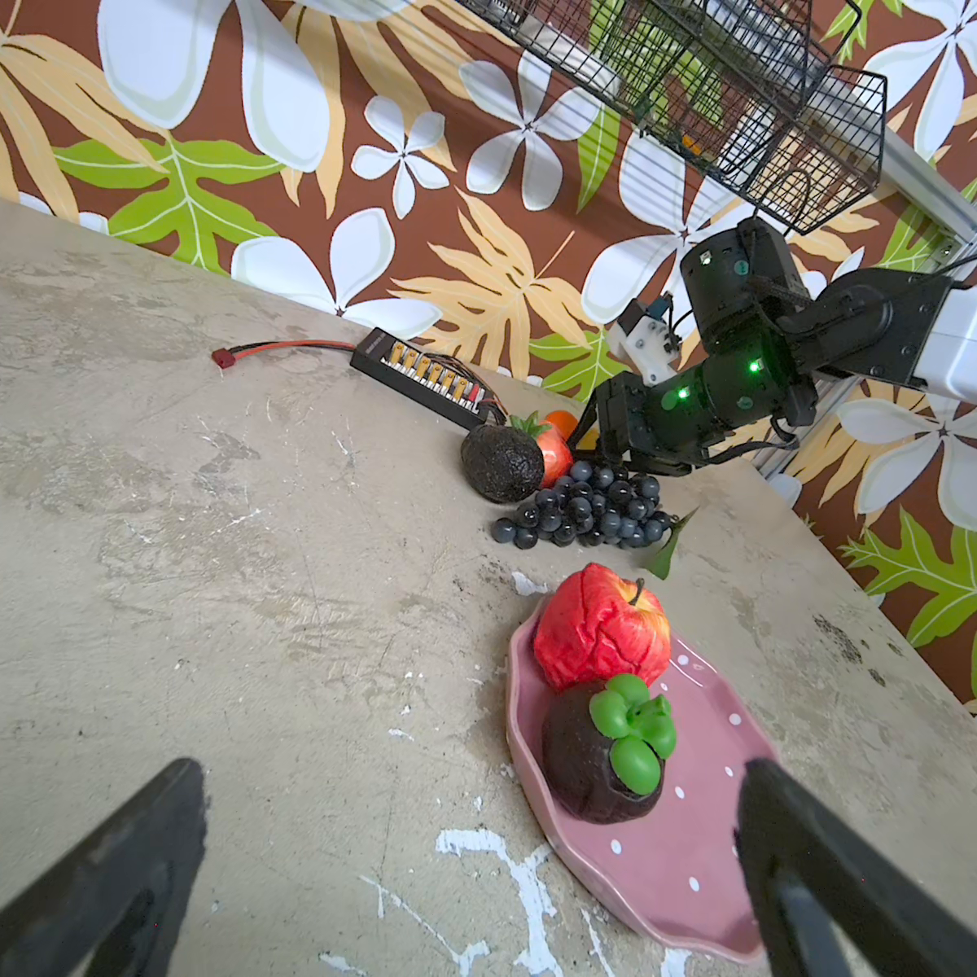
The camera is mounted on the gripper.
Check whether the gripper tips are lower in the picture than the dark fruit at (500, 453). yes
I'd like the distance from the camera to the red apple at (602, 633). 293 mm
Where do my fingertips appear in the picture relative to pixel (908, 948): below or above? above
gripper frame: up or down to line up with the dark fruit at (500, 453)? down
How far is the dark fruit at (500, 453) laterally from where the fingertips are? 23 mm to the right
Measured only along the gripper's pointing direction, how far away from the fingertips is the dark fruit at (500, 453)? 328 mm
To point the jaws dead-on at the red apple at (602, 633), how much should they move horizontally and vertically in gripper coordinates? 70 mm to the right; 111 mm down
